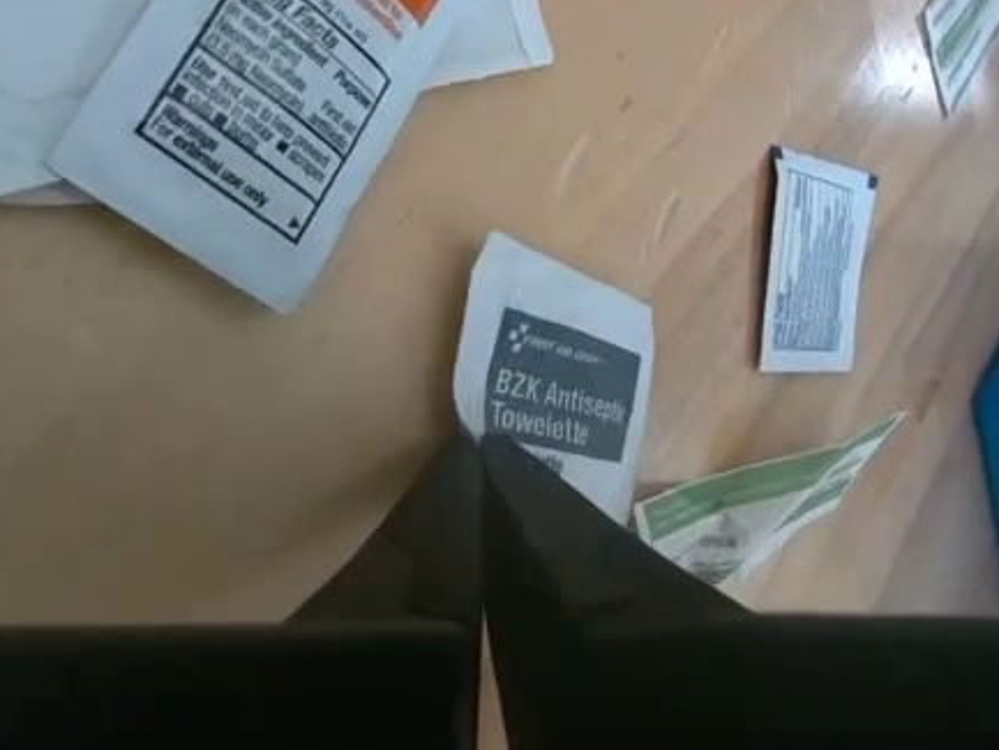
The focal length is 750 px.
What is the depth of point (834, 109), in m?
0.18
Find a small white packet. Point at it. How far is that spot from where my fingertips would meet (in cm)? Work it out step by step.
Where the fingertips would meet: pixel (479, 465), depth ≈ 10.9 cm
Small white packet: pixel (824, 192), depth ≈ 17.5 cm
Forward = object depth − fingertip depth = 17.5 − 10.9 = 6.6 cm
Right of the fingertips ≈ 8.8 cm
Down from the fingertips ≈ -5.3 cm
Distance = √(forward² + right² + down²) = √(6.6² + 8.8² + (-5.3)²) = 12.2 cm
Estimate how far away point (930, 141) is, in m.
0.21
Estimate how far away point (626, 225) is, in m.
0.13
